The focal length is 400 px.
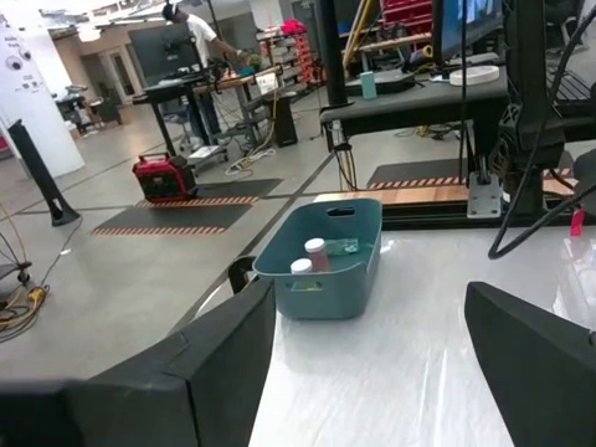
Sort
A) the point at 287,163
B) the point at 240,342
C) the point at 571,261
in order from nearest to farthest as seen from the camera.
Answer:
the point at 240,342 → the point at 571,261 → the point at 287,163

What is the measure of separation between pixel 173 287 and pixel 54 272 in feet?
4.009

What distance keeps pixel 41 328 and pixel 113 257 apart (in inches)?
29.28

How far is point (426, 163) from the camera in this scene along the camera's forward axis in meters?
3.223

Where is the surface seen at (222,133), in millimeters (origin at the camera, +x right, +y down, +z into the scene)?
(-858, -1043, 4765)

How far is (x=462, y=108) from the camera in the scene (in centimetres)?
81.1

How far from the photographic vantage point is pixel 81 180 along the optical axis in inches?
204.94

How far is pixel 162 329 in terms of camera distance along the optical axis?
6.963ft

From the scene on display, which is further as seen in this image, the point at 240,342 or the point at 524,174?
the point at 524,174

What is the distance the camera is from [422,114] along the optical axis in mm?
871

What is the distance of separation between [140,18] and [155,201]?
2.526 meters

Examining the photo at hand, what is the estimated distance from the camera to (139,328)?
2187mm

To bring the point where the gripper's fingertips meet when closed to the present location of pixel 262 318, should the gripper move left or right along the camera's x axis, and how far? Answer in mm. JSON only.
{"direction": "left", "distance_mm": 29}

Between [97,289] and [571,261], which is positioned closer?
[571,261]

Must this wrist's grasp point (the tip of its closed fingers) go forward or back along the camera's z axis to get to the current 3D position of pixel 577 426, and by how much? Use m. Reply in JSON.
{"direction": "back", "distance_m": 0.047}

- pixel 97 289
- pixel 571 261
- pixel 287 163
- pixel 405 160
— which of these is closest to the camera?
pixel 571 261

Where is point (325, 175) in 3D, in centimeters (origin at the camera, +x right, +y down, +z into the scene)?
(25.4, -42.4, 357.2)

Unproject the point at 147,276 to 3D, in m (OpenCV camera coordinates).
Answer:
(-0.970, 0.342, 2.697)

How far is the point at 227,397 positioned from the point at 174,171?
380.3cm

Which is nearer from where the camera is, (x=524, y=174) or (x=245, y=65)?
(x=524, y=174)

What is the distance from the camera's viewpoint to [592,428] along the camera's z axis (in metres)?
0.058

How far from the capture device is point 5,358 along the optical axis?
2.268 m

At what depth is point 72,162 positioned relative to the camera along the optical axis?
16.919 feet

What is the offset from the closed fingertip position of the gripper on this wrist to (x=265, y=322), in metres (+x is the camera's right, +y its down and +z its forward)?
(-0.028, 0.003, -0.013)

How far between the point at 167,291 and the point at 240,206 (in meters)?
1.117

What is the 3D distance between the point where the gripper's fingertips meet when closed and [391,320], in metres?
0.387

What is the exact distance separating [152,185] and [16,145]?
1.118 metres
